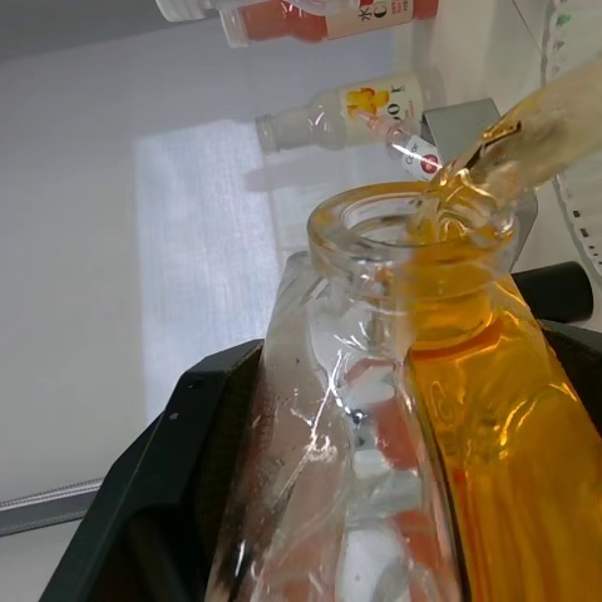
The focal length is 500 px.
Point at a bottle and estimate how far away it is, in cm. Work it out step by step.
Pixel: (329, 124)
Edge pixels: (259, 136), (441, 94)
Size in the image = √((441 − 259)² + (136 − 94)²) = 187 px
True size ≈ 19.2 cm
Distance = focal length × true size / size in the image = 500 × 19.2 / 187 = 51.3 cm
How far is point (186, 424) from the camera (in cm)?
6.7
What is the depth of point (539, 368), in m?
0.078
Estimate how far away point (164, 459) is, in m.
0.062
